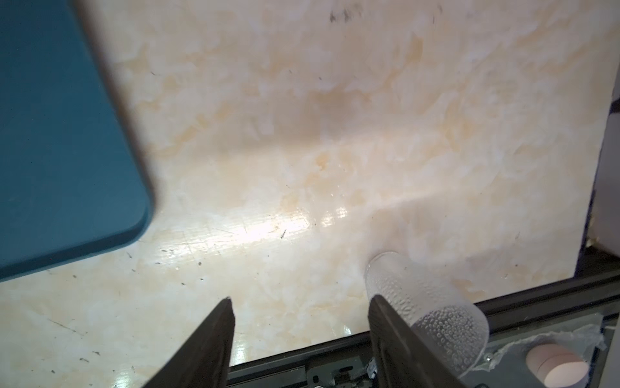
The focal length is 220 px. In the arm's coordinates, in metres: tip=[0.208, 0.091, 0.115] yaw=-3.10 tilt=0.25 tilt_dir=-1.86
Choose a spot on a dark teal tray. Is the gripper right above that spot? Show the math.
Dark teal tray: pixel (76, 201)
Where the gripper would land: (289, 214)
Gap right in the image: about -0.167 m
Gap up in the image: about 0.020 m
Image right, in the arm's axes = (cos(yaw), sin(yaw)) = (cos(-3.10), sin(-3.10)) = (-0.999, -0.042)
Image up, in the arm's axes = (-sin(yaw), cos(yaw)) = (0.042, -0.999)
Move = gap right * image right + gap up * image up = -0.167 * (-0.999, -0.042) + 0.020 * (0.042, -0.999) = (0.168, -0.013) m
New position = tip + move = (0.208, 0.091) + (0.168, -0.013) = (0.376, 0.078) m
Distance to move = sqrt(0.168^2 + (-0.013)^2) = 0.169 m
Lined up (within 0.02 m)? 0.169 >= 0.02, so no
